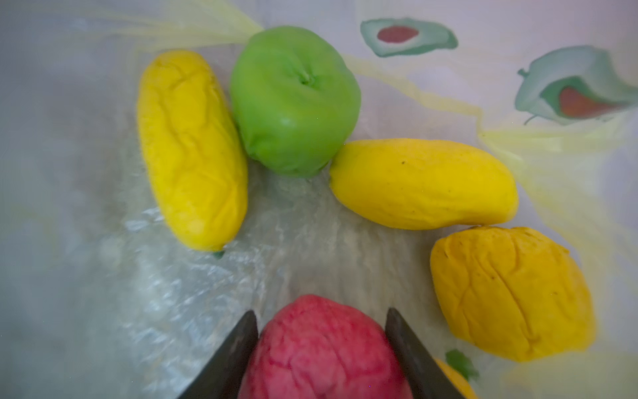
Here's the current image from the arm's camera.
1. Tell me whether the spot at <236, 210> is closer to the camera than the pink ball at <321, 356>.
no
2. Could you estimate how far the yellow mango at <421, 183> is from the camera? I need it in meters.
approx. 0.126m
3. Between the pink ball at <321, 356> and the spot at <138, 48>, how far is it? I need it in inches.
approx. 9.1in
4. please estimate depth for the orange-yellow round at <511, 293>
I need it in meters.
approx. 0.107m
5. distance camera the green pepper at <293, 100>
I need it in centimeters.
approx. 10.6cm
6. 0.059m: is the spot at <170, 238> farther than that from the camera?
yes
